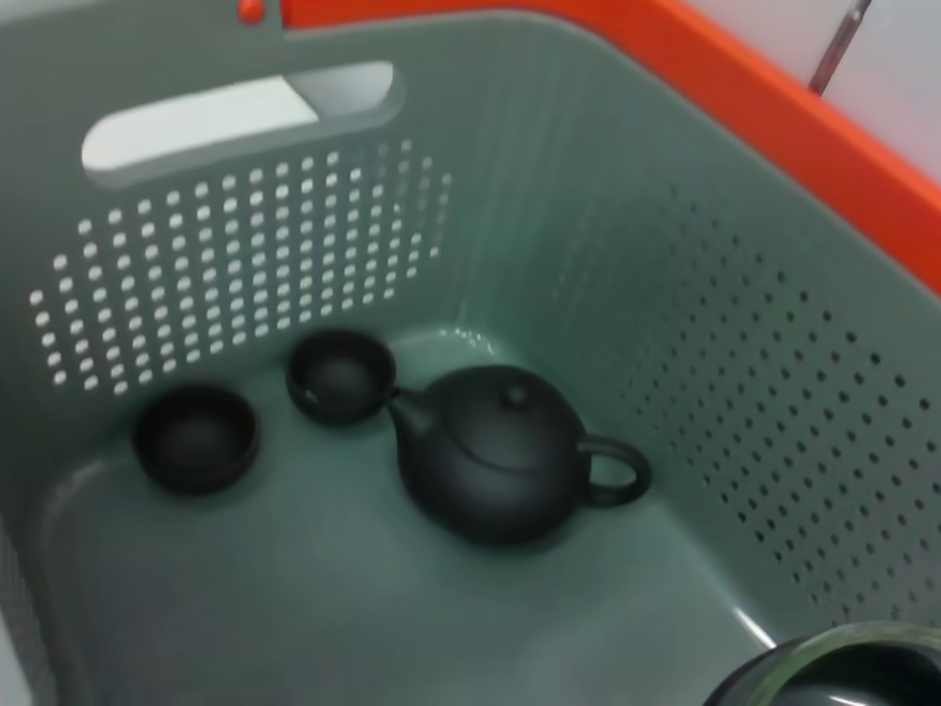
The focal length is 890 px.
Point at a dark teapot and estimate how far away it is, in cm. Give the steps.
Pixel: (494, 447)
Endpoints: (491, 367), (546, 533)
Size in the image = sqrt((546 - 491)^2 + (533 - 367)^2) = 175 px
Physical size: about 7.0 cm
Depth = focal length * physical size / size in the image = 890 * 7.0 / 175 = 35.6 cm
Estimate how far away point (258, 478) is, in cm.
36.5
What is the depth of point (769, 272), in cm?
30.3
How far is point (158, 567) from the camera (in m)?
0.335
